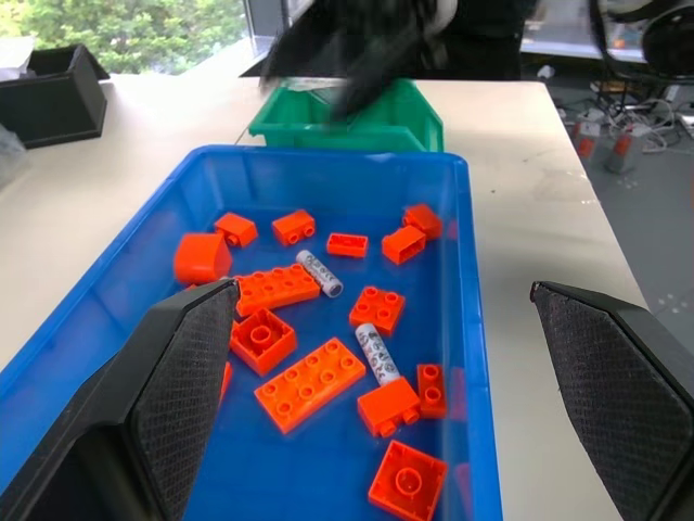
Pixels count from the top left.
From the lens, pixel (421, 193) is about 35.0 cm away.
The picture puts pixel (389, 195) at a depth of 35.7 cm.
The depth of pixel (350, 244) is 33.7 cm.
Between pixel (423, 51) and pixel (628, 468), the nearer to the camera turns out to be pixel (628, 468).
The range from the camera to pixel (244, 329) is 27.2 cm.
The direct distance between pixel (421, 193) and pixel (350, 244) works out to 7.3 cm.
